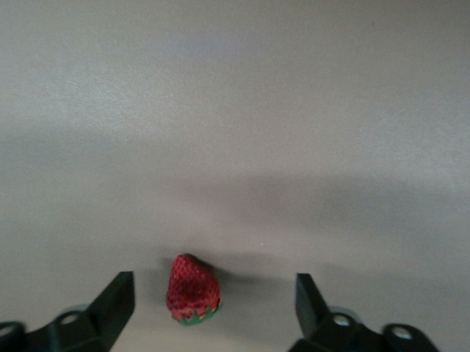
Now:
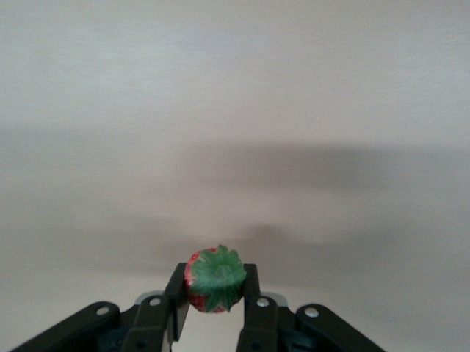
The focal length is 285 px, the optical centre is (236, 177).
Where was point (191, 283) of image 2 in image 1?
moved
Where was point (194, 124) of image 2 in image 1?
out of view
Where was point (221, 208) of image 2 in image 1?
out of view
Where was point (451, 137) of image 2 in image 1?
hidden
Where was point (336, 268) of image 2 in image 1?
out of view
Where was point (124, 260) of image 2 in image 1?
out of view
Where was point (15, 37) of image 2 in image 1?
out of view
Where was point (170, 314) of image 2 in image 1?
on the gripper
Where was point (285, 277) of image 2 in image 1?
out of view
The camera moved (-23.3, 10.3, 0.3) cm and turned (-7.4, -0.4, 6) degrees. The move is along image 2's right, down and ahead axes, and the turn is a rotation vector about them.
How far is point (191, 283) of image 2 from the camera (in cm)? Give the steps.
Same point in image 1: it moved, so can't triangulate
Depth by eye ≈ 13.2 cm
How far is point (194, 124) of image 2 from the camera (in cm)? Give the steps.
Same point in image 1: out of view, so can't triangulate
Depth by eye ≈ 19.4 cm
